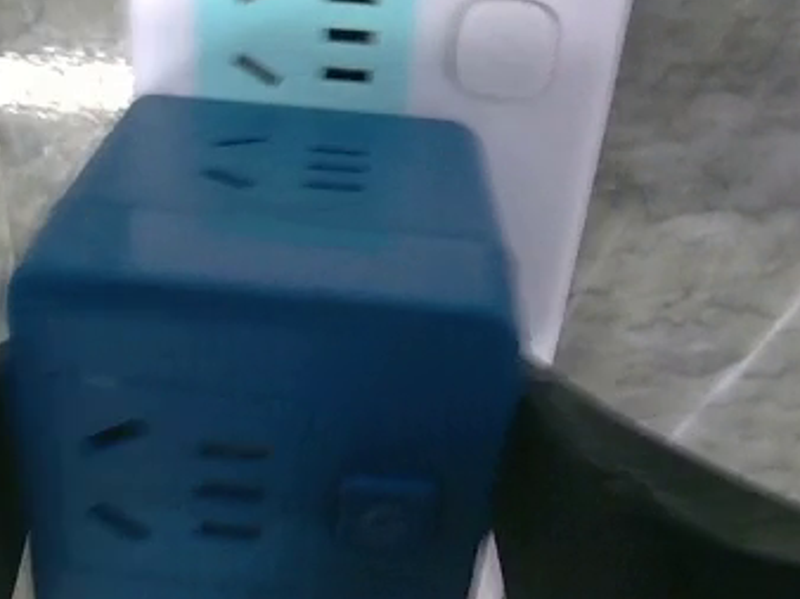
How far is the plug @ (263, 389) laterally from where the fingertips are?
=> Right: 0.1 inches.
